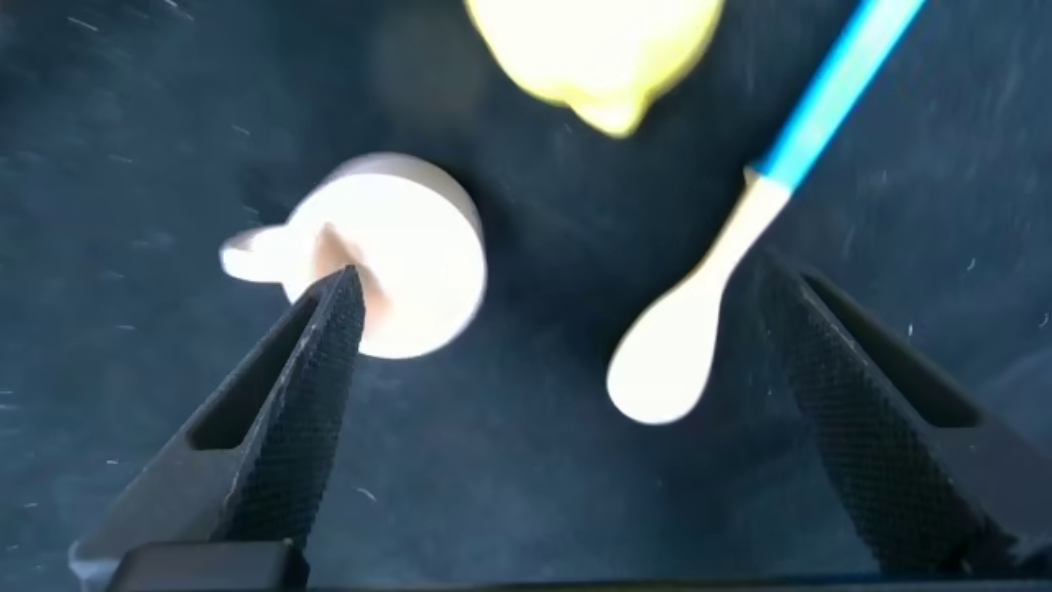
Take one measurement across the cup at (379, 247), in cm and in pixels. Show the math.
True size ~ 5.7 cm
Edges: (301, 202), (479, 306)
Apparent size = sqrt((479 - 301)**2 + (306 - 202)**2) = 206 px
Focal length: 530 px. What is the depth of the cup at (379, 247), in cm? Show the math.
Distance from the camera = focal length * true size / apparent size = 530 * 5.7 / 206 = 14.7 cm
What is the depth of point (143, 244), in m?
0.178
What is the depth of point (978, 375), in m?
0.235
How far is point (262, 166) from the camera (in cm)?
17.1
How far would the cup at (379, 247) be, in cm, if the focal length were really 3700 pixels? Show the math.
Distance from the camera = focal length * true size / apparent size = 3700 * 5.7 / 206 = 102.4 cm
